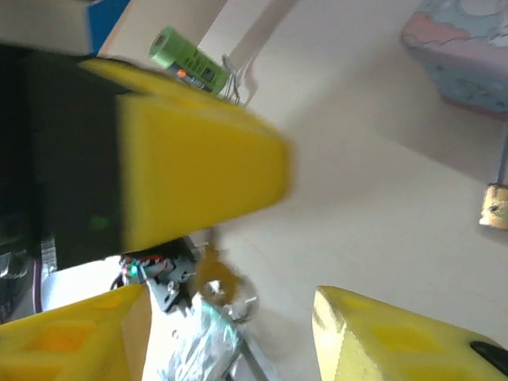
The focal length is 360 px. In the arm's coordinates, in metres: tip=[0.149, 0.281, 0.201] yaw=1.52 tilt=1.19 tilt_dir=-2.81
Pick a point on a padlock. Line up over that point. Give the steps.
Padlock: at (501, 207)
Where the gripper would land: (449, 362)
Offset right in the image: about 0.056 m
Offset up in the image: about 0.076 m
Image right, in the arm's axes = (cos(yaw), sin(yaw)) = (cos(1.52), sin(1.52)) = (0.051, 0.999)
Image up, in the arm's axes = (-sin(yaw), cos(yaw)) = (-0.999, 0.051)
Move = offset right * image right + offset up * image up = 0.056 * (0.051, 0.999) + 0.076 * (-0.999, 0.051) = (-0.073, 0.060) m
Goal = tip + move = (0.149, 0.281) + (-0.073, 0.060) = (0.076, 0.341) m
Length of the move = sqrt((-0.073)^2 + 0.060^2) = 0.094 m
Lined up before the move (within 0.02 m)? 0.094 >= 0.02, so no
